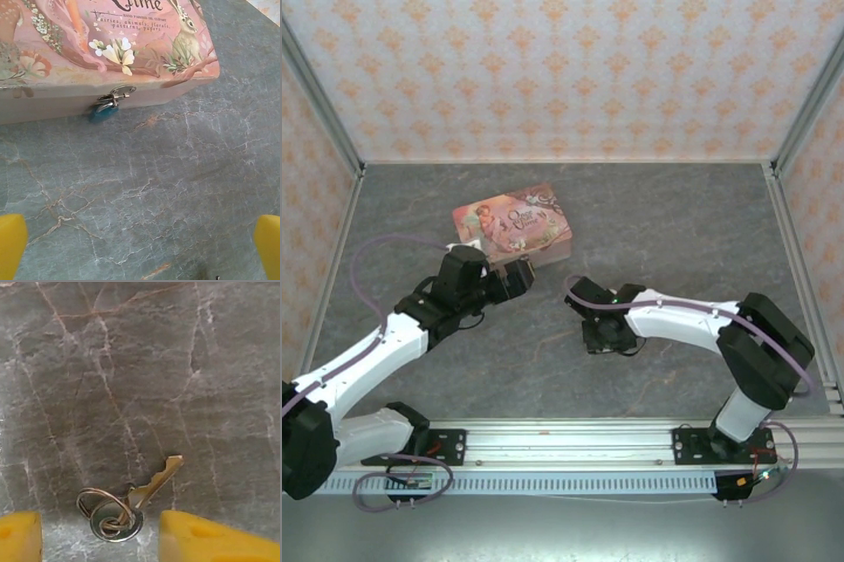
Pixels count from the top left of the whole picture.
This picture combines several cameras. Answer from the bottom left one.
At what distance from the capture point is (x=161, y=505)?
110 mm

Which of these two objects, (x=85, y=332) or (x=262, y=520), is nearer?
(x=85, y=332)

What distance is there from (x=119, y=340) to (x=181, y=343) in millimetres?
14

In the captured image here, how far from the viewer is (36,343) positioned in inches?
3.67

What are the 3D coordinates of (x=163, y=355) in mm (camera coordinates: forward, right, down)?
(96, 5, -16)

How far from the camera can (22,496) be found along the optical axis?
107 millimetres

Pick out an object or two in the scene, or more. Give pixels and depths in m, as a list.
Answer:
- table (75, 285): 0.089 m

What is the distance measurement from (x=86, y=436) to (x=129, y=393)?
0.61 inches

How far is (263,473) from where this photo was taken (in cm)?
10.8

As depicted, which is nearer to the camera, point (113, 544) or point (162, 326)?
point (162, 326)

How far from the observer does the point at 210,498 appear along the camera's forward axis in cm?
11.0

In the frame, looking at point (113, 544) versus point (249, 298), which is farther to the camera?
point (113, 544)

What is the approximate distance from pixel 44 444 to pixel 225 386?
4.7cm

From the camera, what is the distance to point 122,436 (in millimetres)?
103

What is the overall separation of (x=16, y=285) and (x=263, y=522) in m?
0.09

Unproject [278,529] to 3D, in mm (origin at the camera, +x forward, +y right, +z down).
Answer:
(114, 36, 28)

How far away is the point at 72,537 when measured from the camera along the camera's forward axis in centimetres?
11.2

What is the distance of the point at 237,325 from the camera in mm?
94
